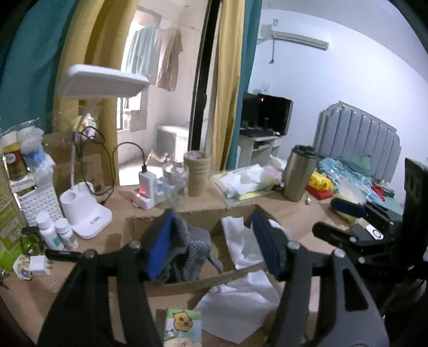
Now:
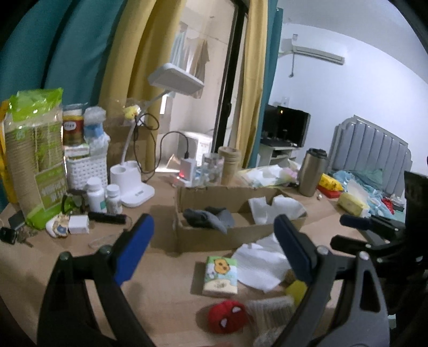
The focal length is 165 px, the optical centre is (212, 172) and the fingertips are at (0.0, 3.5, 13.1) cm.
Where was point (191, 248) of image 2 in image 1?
[148, 293]
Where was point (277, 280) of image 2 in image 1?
[252, 328]
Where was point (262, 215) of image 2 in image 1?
[237, 241]
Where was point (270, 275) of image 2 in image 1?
[244, 323]
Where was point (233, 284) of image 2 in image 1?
[196, 341]
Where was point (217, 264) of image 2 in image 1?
[177, 319]
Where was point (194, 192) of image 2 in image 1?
[148, 222]
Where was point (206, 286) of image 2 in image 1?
[166, 344]
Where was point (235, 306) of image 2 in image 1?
out of view
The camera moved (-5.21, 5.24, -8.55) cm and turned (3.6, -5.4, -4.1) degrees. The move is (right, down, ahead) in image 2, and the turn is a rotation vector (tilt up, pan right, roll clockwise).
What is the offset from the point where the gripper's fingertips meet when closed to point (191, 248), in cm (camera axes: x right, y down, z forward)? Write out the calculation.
Match in image 1: (148, 293)
Lens distortion: too large to triangulate
Depth ~ 25.6 cm
Right of the camera ~ -3.7 cm
Down from the camera ~ 13.0 cm
From the fingertips = (right, down, depth) - fingertips = (-3.7, 13.0, 25.6) - (0.0, 3.5, 13.1) = (-3.7, 9.5, 12.5) cm
Is that point where the fingertips would close? no
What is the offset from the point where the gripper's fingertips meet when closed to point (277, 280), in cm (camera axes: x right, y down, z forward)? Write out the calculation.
Match in image 1: (252, 328)
Lens distortion: too large to triangulate
Depth ~ 21.1 cm
Right of the camera ~ 10.6 cm
Down from the camera ~ 17.7 cm
From the fingertips = (right, down, depth) - fingertips = (10.6, 17.7, 21.1) - (0.0, 3.5, 13.1) = (10.6, 14.2, 8.0) cm
Is that point where the fingertips would close? no
